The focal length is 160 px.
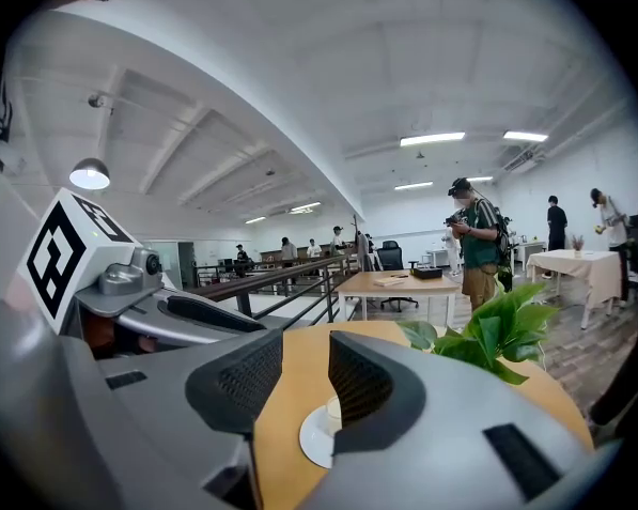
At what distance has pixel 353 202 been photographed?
154.64 inches

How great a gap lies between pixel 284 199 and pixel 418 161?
479.0cm

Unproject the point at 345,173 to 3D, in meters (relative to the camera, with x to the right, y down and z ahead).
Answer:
(0.653, -1.939, 3.622)

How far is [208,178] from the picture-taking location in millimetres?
3973

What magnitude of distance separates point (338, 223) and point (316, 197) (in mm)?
1312

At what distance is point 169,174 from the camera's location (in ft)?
10.73

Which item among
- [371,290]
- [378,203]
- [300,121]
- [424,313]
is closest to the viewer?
[371,290]

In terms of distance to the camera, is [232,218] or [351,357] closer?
[351,357]

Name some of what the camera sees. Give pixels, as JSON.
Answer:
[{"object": "dish", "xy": [313, 441]}]

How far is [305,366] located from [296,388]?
97 millimetres

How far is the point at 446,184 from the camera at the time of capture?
190.12 inches

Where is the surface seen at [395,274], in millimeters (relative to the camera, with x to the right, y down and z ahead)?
(909, 226, 1818)

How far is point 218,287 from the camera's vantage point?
669 millimetres

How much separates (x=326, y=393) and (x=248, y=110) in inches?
63.12

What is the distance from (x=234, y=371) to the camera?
60 mm

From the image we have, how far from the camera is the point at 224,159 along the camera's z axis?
3.41 metres

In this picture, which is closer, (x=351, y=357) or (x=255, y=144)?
(x=351, y=357)

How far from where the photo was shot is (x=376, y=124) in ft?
8.99
